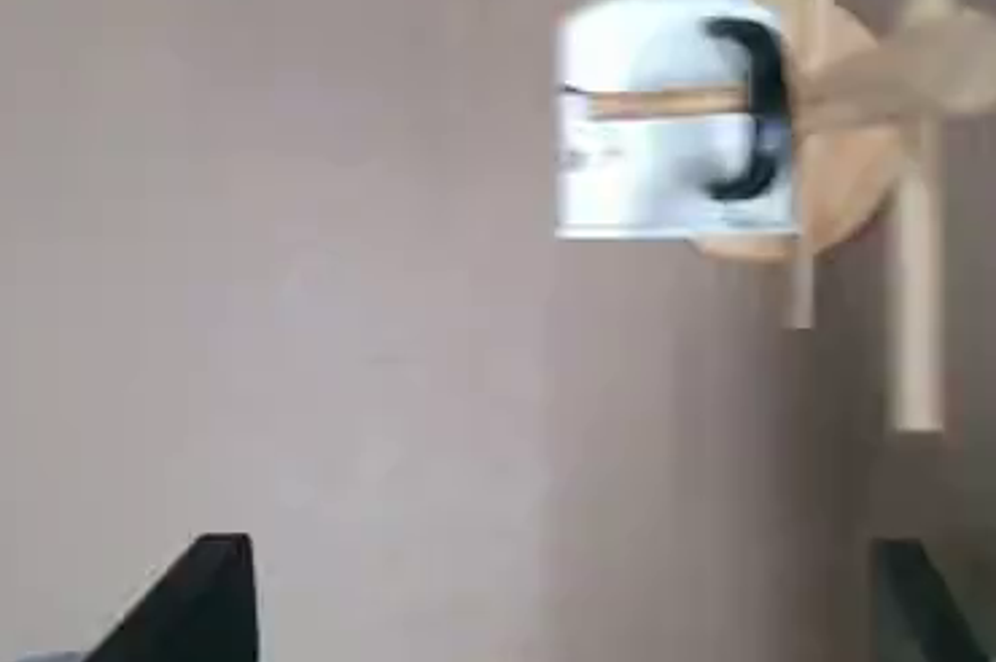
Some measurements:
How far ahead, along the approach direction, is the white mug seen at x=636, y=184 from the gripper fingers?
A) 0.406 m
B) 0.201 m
B
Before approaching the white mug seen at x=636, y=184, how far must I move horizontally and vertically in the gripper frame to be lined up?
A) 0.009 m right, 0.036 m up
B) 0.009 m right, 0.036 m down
A
